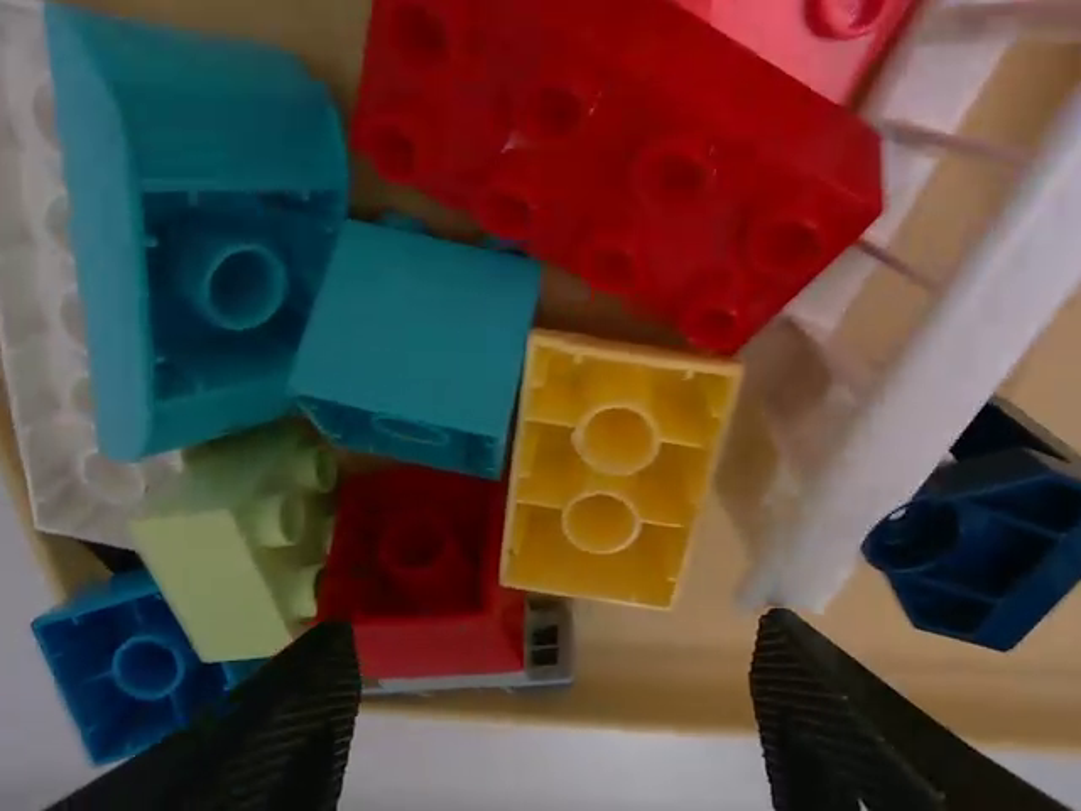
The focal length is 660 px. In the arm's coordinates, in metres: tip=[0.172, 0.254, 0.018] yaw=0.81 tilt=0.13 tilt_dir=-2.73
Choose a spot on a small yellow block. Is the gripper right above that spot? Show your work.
Small yellow block: at (620, 421)
Going straight down, the gripper lands at: (571, 569)
Error right in the image ≈ 0.007 m
Error up in the image ≈ 0.026 m
Image right, in the arm's axes = (cos(yaw), sin(yaw)) = (cos(0.81), sin(0.81)) = (0.689, 0.724)
Image up, in the arm's axes = (-sin(yaw), cos(yaw)) = (-0.724, 0.689)
Move = error right × image right + error up × image up = 0.007 × (0.689, 0.724) + 0.026 × (-0.724, 0.689) = (-0.014, 0.023) m
New position = tip + move = (0.172, 0.254) + (-0.014, 0.023) = (0.158, 0.277) m
Distance to move = √((-0.014)² + 0.023²) = 0.027 m
Lined up (within 0.02 m)? 0.027 ≥ 0.02, so no
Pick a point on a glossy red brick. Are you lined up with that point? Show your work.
Glossy red brick: at (411, 575)
Going straight down, the gripper lands at: (571, 569)
Error right in the image ≈ -0.029 m
Error up in the image ≈ -0.003 m
Image right, in the arm's axes = (cos(yaw), sin(yaw)) = (cos(0.81), sin(0.81)) = (0.689, 0.724)
Image up, in the arm's axes = (-sin(yaw), cos(yaw)) = (-0.724, 0.689)
Move = error right × image right + error up × image up = -0.029 × (0.689, 0.724) + (-0.003) × (-0.724, 0.689) = (-0.018, -0.023) m
New position = tip + move = (0.172, 0.254) + (-0.018, -0.023) = (0.154, 0.231) m
Distance to move = √((-0.018)² + (-0.023)²) = 0.029 m
Lined up (within 0.02 m)? 0.029 ≥ 0.02, so no
